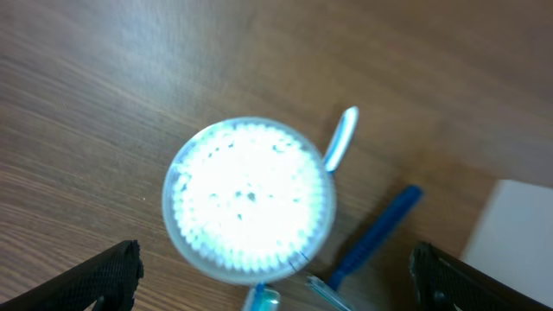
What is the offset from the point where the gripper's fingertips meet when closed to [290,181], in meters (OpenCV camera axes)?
(0.007, -0.021, 0.042)

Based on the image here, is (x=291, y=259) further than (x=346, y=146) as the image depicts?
No

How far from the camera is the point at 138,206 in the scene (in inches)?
8.26

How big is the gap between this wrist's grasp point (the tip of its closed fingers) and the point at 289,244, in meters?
0.05

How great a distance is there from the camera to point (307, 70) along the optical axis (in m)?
0.21

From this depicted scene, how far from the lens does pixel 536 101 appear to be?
0.23m

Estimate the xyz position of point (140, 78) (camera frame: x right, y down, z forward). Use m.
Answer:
(-0.099, -0.056, 0.201)

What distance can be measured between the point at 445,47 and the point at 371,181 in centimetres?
12.0

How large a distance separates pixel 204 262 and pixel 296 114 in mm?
124

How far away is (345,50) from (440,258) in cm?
17.2

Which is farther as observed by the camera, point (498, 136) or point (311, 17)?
point (498, 136)

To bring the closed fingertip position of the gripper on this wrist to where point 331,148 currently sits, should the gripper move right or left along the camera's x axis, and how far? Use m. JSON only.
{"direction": "right", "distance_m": 0.042}

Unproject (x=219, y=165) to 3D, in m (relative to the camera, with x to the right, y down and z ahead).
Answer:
(-0.027, 0.004, 0.131)

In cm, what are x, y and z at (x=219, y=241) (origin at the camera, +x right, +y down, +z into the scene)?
(-2.9, 4.2, 13.9)

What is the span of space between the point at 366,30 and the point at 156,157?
0.18 meters

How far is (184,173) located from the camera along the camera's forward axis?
0.13m

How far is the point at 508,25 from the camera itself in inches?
8.67

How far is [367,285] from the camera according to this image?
0.764 ft

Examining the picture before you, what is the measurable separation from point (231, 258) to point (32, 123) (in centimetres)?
17.8

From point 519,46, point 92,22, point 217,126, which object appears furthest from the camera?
point 519,46

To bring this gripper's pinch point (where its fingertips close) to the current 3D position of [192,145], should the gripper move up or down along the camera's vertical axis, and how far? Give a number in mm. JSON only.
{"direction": "up", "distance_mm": 38}

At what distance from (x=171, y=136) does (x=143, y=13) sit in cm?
8.9

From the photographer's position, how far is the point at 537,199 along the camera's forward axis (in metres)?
0.20

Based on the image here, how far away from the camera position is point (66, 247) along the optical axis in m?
0.21

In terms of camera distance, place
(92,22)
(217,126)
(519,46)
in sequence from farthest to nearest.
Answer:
1. (519,46)
2. (92,22)
3. (217,126)

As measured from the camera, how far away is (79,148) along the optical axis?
7.95 inches
